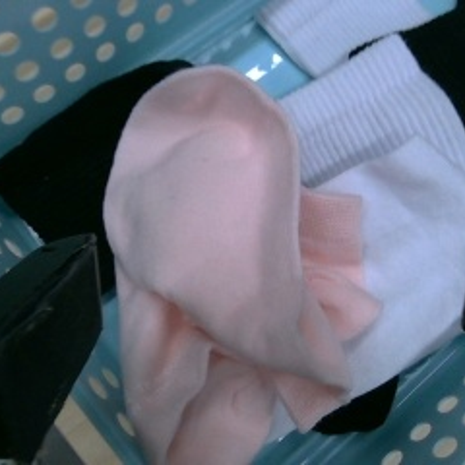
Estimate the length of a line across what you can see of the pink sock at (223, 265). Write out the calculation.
Real size ≈ 9.2 cm
Opposite edges: (116, 278), (361, 249)
Apparent size = √((361 − 116)² + (278 − 249)²) = 247 px
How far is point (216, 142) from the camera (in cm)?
15.6
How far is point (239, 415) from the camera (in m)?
0.149
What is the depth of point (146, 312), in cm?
14.7
